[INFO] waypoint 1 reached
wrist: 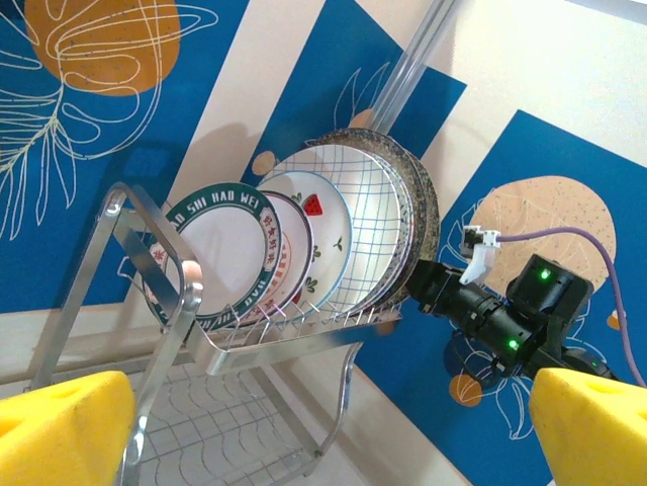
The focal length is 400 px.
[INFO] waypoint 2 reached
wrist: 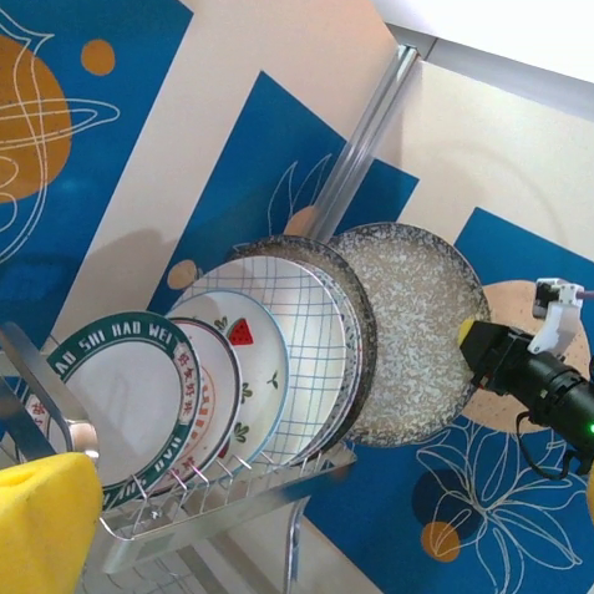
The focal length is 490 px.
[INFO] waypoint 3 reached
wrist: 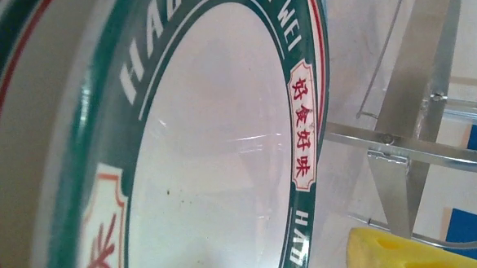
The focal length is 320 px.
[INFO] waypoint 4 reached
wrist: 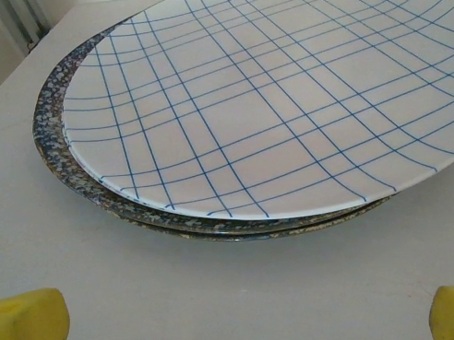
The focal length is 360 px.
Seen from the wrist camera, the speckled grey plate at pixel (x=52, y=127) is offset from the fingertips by 0.113 metres left.
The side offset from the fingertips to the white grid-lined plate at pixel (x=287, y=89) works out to 0.024 metres right.
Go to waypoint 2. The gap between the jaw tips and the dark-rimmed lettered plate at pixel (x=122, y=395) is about 0.399 metres.
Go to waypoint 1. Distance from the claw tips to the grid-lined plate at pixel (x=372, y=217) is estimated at 0.423 metres.
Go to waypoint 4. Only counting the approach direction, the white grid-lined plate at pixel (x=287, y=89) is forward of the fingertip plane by 0.139 metres.
